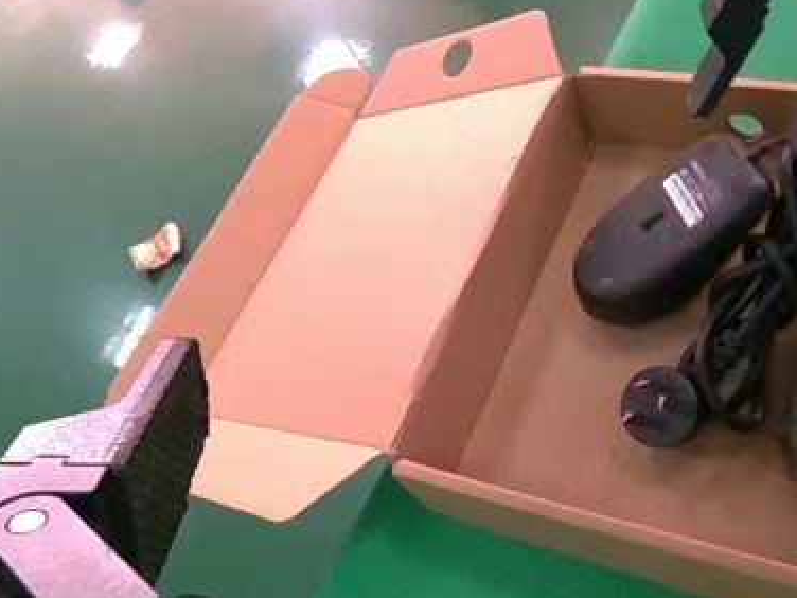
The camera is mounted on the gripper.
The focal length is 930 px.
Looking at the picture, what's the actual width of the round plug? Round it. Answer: 4 centimeters
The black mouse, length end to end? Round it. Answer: 10 centimeters
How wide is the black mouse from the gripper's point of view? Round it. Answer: 5 centimeters
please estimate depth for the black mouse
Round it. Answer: 42 centimeters
